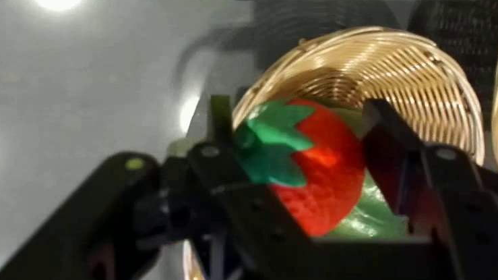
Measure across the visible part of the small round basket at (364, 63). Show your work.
True size ≈ 12.7 cm
Opposite edges: (267, 70), (478, 103)
Size in the image = √((478 - 267)² + (103 - 70)²) = 214 px
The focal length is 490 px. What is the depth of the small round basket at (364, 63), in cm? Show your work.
Distance = focal length × true size / size in the image = 490 × 12.7 / 214 = 29.1 cm
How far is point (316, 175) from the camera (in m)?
0.147
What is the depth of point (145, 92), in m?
0.327
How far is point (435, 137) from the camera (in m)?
0.316
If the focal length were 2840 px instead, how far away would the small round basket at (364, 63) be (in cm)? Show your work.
Distance = focal length × true size / size in the image = 2840 × 12.7 / 214 = 168.5 cm
